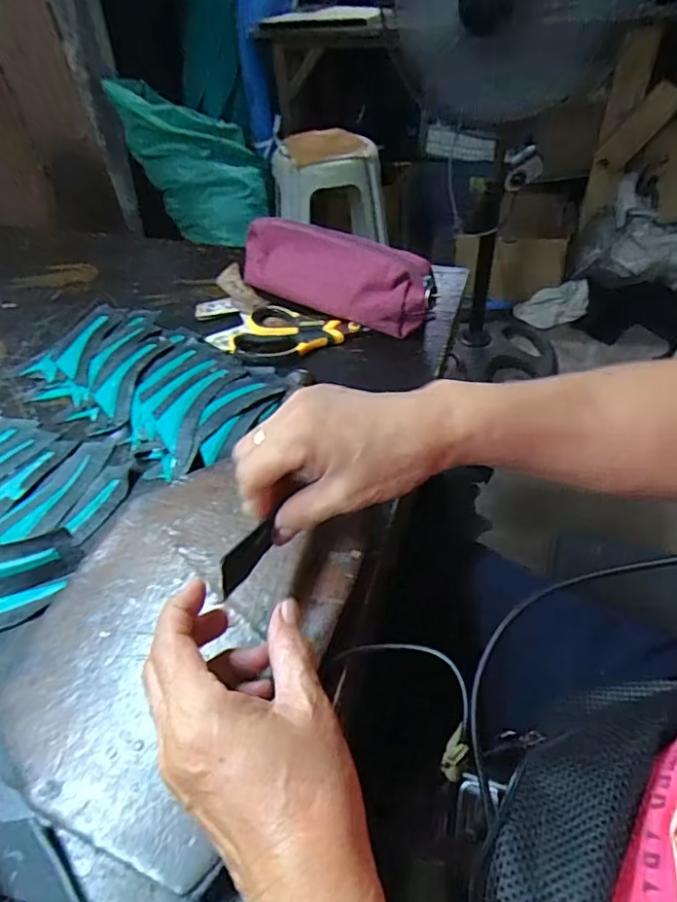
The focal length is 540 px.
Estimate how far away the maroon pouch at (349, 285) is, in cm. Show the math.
Edges: (245, 245), (431, 304)
Real span across the view ≈ 20.1 cm
Span in the image = √((431 − 245)² + (304 − 245)²) = 195 px
Distance from the camera = focal length × real span ÷ span in the image = 540 × 20.1 ÷ 195 = 55.7 cm
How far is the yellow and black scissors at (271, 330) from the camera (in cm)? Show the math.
Edges: (196, 308), (367, 329)
Real span across the view ≈ 17.6 cm
Span in the image = √((367 − 196)² + (329 − 308)²) = 172 px
Distance from the camera = focal length × real span ÷ span in the image = 540 × 17.6 ÷ 172 = 55.3 cm
